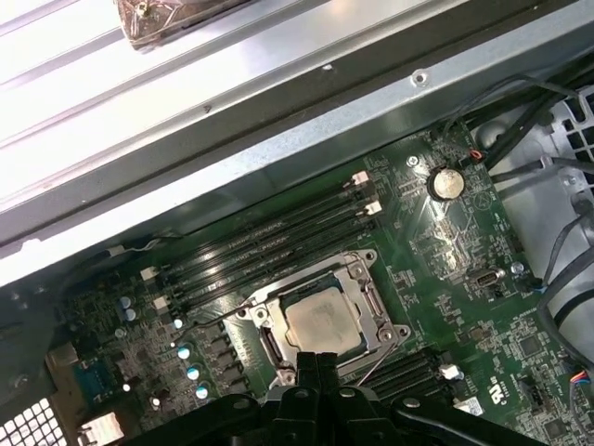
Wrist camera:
Quick sanity check: pixel (203, 38) more than 700 millimeters out from the camera? no
How far is pixel (379, 23) located from pixel (203, 38)? It comes to 131 millimeters.
checking depth order, pixel (84, 205) or pixel (280, 234) nearer the camera? Pixel (84, 205) is closer to the camera.
